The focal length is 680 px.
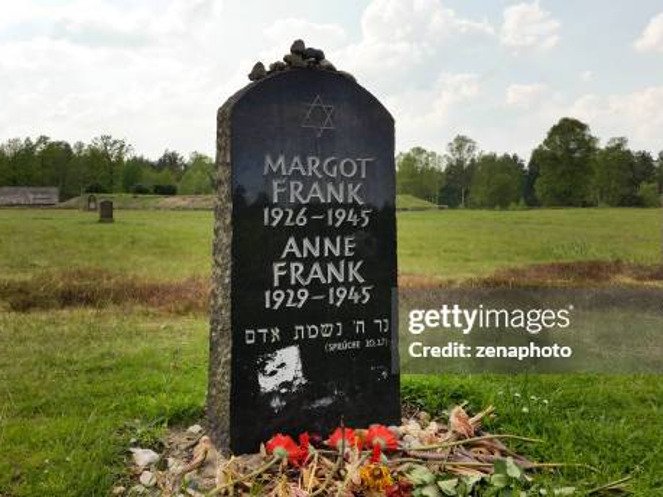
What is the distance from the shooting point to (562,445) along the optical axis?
5102 millimetres

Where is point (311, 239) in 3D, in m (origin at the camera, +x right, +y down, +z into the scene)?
(-0.15, -0.07, 5.09)

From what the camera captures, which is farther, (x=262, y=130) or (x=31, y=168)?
(x=31, y=168)

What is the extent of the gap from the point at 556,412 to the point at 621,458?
884mm

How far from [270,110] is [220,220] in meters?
0.88

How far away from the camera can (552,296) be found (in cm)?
1212

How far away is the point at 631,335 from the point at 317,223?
6213mm

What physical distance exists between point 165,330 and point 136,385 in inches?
104

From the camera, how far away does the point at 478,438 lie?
16.1 ft

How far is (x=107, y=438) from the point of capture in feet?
17.1

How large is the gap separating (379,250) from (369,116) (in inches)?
42.0

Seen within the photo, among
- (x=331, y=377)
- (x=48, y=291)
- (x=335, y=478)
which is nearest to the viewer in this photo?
(x=335, y=478)

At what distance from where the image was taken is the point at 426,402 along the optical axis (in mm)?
6058

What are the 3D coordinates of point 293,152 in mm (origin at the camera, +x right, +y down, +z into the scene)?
(-277, -706, 4998)

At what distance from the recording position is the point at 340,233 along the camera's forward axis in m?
5.23

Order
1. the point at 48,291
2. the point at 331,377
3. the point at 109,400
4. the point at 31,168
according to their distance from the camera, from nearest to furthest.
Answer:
the point at 331,377
the point at 109,400
the point at 48,291
the point at 31,168

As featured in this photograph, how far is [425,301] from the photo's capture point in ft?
37.1

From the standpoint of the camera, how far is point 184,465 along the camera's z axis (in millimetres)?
4812

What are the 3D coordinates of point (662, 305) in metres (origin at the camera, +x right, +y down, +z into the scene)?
(5.61, 0.97, 11.73)

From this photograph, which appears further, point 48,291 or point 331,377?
point 48,291

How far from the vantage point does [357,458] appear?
4487 mm

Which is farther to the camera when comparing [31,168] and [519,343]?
[31,168]

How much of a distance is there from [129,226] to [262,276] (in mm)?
23523
